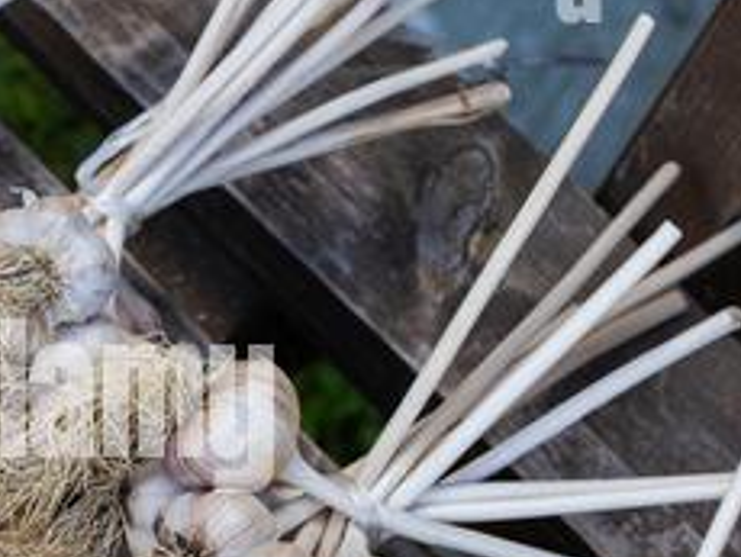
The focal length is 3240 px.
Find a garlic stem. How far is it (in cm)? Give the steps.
Location: (504, 255)
Edge pixels: (362, 484), (649, 20)
Apparent size = sqrt((649 - 362)**2 + (484 - 20)**2) = 546 px
True size ~ 17.0 cm
Distance from the camera = focal length * true size / apparent size = 3240 * 17.0 / 546 = 100.9 cm
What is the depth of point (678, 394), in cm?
106.0
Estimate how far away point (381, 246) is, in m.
1.07
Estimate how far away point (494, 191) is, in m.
1.07
